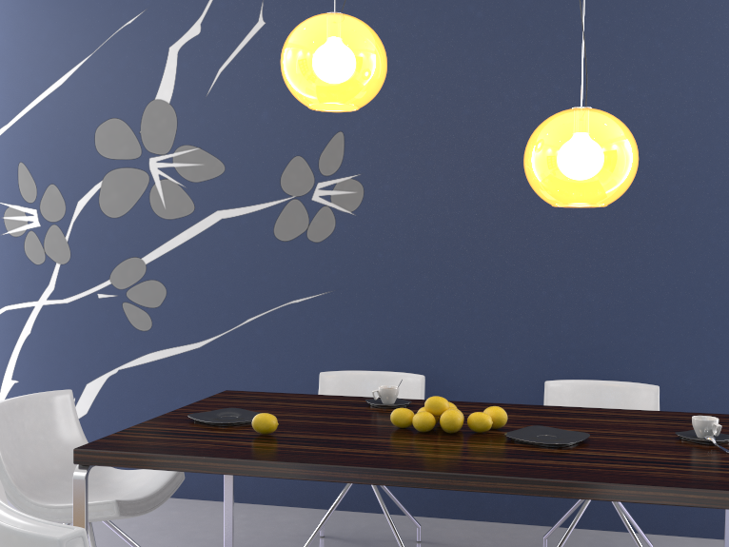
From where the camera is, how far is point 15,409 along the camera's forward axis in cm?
319

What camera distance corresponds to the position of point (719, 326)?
4.01 meters

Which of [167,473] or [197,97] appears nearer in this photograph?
[167,473]

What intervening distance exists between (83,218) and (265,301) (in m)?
1.17

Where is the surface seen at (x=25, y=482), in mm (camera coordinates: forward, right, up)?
(3042, -1208, -747)

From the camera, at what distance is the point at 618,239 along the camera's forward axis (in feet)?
13.5

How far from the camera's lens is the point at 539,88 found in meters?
4.19

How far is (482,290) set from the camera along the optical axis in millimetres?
4277

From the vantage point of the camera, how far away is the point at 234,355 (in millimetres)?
4601

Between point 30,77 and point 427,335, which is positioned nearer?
point 427,335

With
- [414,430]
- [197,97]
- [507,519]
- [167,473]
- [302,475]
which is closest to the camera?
[302,475]

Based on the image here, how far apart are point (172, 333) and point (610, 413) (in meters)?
2.53

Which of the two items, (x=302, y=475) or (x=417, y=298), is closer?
(x=302, y=475)

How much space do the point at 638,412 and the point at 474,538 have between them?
128cm

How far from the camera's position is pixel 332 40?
2692mm

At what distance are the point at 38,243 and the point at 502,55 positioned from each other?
9.10ft

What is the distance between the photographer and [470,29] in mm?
4271

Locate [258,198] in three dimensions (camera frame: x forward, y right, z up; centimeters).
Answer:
(455, -57, 40)

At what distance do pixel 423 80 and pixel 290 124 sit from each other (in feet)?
2.42

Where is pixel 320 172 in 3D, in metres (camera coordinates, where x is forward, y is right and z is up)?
(4.47, -0.23, 0.53)

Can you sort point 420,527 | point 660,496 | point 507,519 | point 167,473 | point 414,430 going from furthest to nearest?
1. point 507,519
2. point 420,527
3. point 167,473
4. point 414,430
5. point 660,496

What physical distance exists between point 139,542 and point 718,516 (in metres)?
2.78

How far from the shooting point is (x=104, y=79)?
187 inches
